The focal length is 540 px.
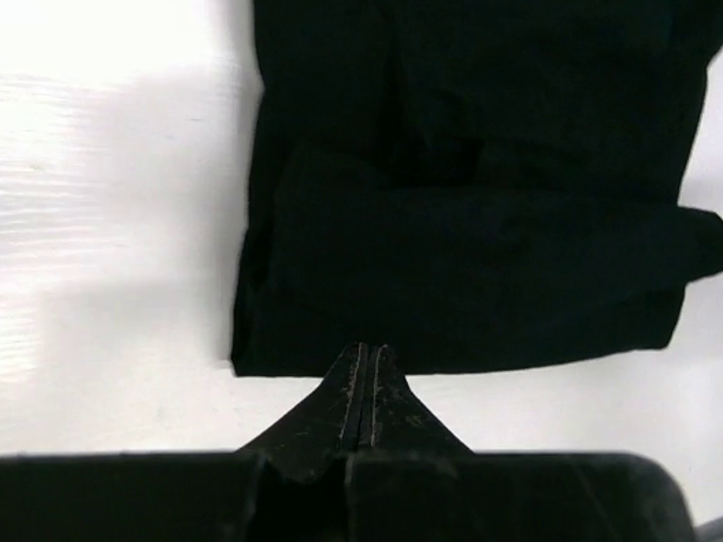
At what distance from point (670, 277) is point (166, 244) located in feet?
0.88

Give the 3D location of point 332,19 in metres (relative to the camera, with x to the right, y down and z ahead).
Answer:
(-0.011, -0.095, 0.207)

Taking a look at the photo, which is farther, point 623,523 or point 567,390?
point 567,390

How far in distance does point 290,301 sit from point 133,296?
62 millimetres

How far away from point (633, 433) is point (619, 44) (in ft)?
0.85

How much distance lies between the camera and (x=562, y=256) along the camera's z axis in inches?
10.42

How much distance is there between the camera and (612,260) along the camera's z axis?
0.28 metres

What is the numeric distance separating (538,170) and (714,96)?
13.8cm

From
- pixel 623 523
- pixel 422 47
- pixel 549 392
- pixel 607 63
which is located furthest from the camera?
pixel 549 392

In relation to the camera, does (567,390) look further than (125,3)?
Yes

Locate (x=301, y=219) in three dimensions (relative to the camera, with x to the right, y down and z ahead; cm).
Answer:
(-2.4, -2.0, 21.7)

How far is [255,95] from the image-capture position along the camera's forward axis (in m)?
0.22

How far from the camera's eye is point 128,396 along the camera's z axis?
228mm

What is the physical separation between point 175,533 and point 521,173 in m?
0.25

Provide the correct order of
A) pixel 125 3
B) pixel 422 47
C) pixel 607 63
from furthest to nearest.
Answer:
1. pixel 607 63
2. pixel 422 47
3. pixel 125 3

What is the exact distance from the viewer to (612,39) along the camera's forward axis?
25.5 centimetres

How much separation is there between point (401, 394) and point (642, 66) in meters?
0.25

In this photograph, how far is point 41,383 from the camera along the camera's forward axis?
8.46 inches

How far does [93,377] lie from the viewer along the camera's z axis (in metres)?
0.22

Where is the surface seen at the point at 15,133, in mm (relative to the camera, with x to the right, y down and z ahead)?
(-118, -47, 191)

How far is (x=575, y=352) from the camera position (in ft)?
1.00

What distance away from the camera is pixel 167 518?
0.105ft

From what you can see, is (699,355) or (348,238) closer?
(348,238)
